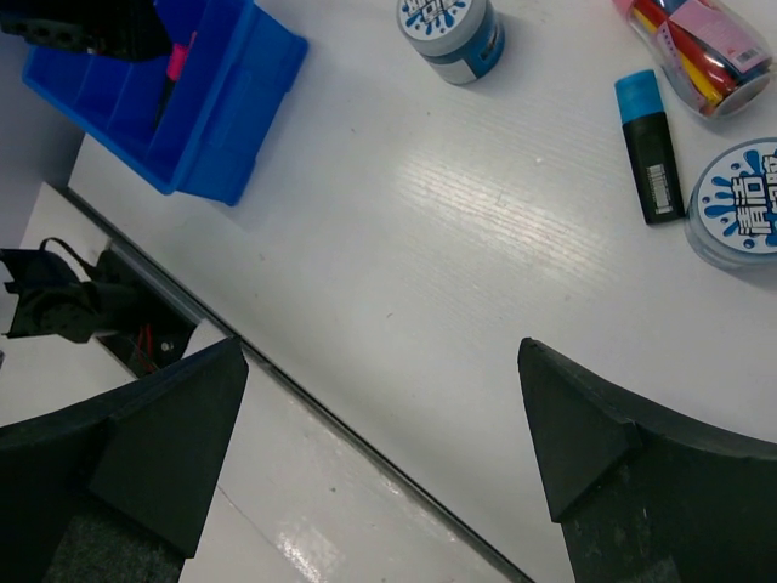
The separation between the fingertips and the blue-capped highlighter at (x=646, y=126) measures 0.28 m.
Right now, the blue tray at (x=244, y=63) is 0.39 m from the gripper tips.
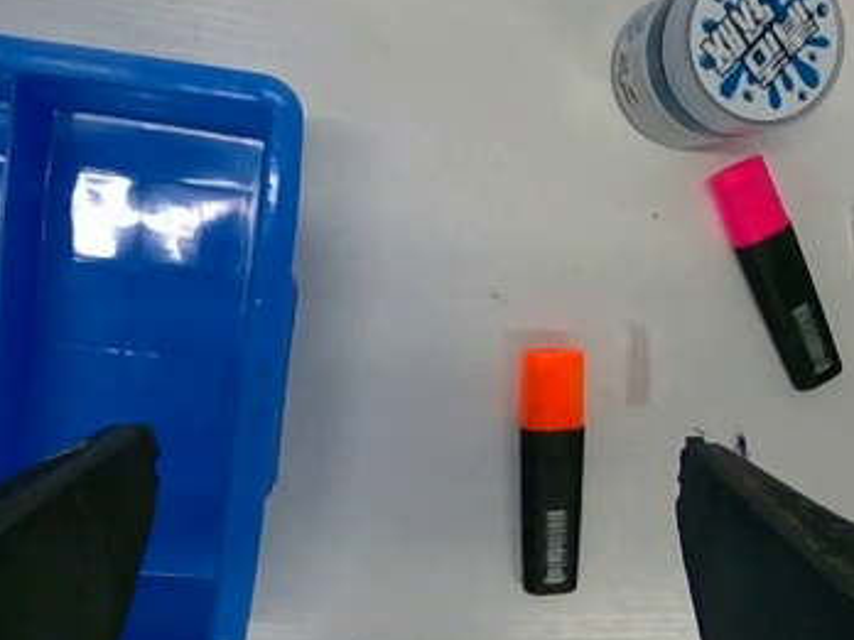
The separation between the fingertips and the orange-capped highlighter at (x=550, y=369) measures 0.25 m.
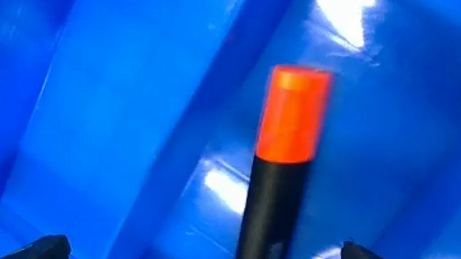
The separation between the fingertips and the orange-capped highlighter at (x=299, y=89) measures 0.07 m.
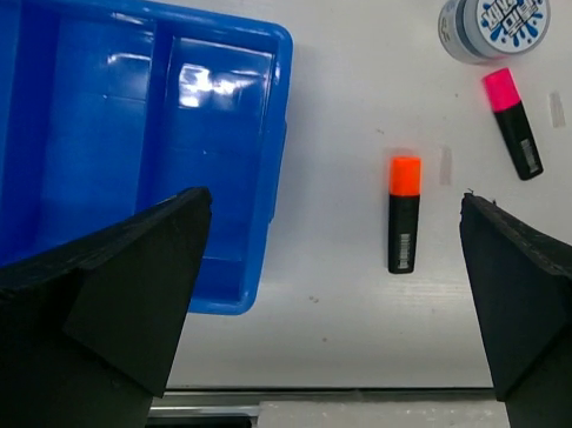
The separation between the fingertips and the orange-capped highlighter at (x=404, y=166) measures 0.26 m.
